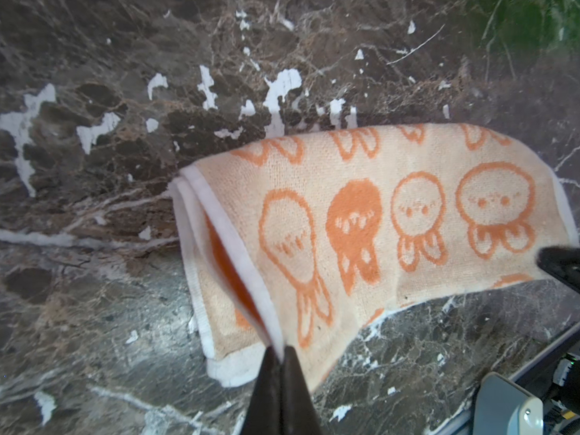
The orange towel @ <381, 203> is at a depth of 17.7 cm.
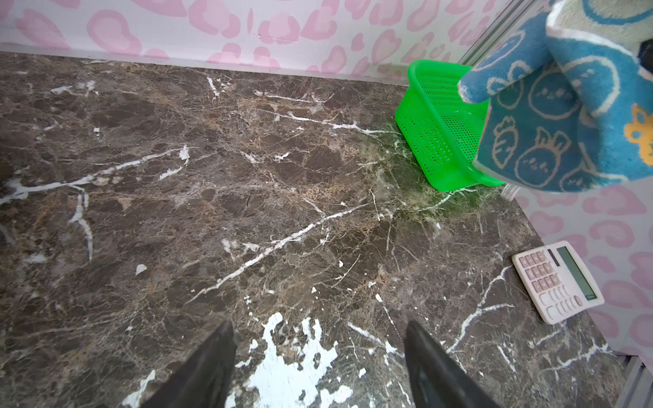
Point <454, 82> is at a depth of 51.7 cm.
